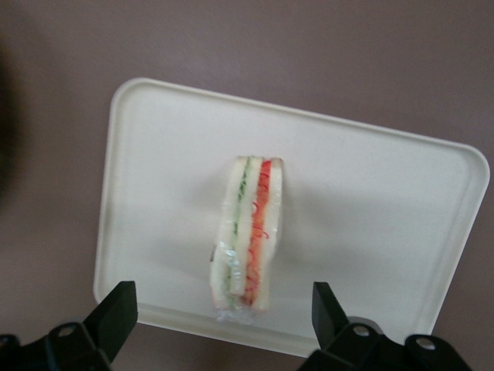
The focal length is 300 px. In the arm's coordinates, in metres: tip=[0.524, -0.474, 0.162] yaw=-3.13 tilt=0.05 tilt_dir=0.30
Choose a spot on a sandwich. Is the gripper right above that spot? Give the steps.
Sandwich: at (251, 235)
Spot straight below the gripper: (239, 231)
Gap right in the picture ~ 0.010 m
Gap up in the picture ~ -0.003 m
Picture right, in the arm's axes = (cos(yaw), sin(yaw)) = (cos(-3.13), sin(-3.13)) = (-1.000, -0.012)
Picture up, in the arm's axes = (-sin(yaw), cos(yaw)) = (0.012, -1.000)
Move = gap right * picture right + gap up * picture up = 0.010 * (-1.000, -0.012) + (-0.003) * (0.012, -1.000) = (-0.010, 0.003) m
New position = tip + move = (0.524, -0.474) + (-0.010, 0.003) = (0.514, -0.471) m
Distance to move = sqrt((-0.010)**2 + 0.003**2) = 0.010 m
Lined up (within 0.02 m)? 0.010 < 0.02, so yes
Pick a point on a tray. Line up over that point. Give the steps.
Tray: at (371, 201)
Spot straight below the gripper: (239, 231)
Gap right in the picture ~ 0.133 m
Gap up in the picture ~ 0.010 m
Picture right, in the arm's axes = (cos(yaw), sin(yaw)) = (cos(-3.13), sin(-3.13)) = (-1.000, -0.012)
Picture up, in the arm's axes = (-sin(yaw), cos(yaw)) = (0.012, -1.000)
Move = gap right * picture right + gap up * picture up = 0.133 * (-1.000, -0.012) + 0.010 * (0.012, -1.000) = (-0.133, -0.012) m
New position = tip + move = (0.524, -0.474) + (-0.133, -0.012) = (0.391, -0.486) m
Distance to move = sqrt((-0.133)**2 + (-0.012)**2) = 0.134 m
Lined up to begin with (within 0.02 m)? 0.134 >= 0.02, so no
